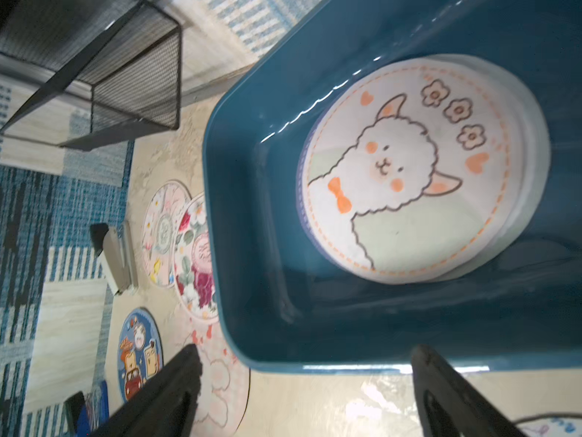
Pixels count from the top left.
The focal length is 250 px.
**Question:** Which way should I jog the tool to line it up with the storage box at pixel (247, 215), left or right?
**Answer:** Left.

**Question:** What's the remaining forward stroke to the storage box at pixel (247, 215)?
**Answer:** 8 inches.

